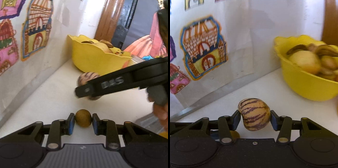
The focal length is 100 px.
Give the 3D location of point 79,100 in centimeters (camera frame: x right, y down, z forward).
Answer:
(-1.0, 3.4, 21.3)

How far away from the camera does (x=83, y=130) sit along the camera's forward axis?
152mm

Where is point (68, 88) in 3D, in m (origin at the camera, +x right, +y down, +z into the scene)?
(-0.036, 0.011, 0.235)

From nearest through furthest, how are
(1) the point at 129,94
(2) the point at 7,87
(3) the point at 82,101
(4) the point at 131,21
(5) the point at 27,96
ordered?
(2) the point at 7,87 < (5) the point at 27,96 < (3) the point at 82,101 < (1) the point at 129,94 < (4) the point at 131,21

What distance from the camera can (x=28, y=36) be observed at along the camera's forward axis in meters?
0.112

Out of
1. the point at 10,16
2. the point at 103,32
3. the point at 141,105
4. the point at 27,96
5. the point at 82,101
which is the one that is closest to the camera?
the point at 10,16

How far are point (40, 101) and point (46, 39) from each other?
114mm

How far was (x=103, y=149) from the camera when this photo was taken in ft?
0.174

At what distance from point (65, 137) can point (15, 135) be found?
8.7cm

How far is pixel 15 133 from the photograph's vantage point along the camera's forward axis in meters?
0.062

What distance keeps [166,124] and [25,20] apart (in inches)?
8.57

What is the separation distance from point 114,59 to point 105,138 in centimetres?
19.1

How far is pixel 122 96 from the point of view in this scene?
27.8cm

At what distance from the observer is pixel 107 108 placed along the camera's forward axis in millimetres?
216

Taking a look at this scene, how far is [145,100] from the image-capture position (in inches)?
11.96

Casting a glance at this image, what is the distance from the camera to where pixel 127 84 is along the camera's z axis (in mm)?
84

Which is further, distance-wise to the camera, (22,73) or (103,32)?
(103,32)

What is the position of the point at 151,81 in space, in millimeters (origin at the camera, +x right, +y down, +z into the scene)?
(56, -3, 73)

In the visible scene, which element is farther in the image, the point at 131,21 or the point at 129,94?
the point at 131,21

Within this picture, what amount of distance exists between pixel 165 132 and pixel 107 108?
137 millimetres

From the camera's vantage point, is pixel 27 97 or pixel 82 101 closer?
pixel 27 97

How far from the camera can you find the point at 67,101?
0.199 m

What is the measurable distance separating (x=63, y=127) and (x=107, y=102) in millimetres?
159
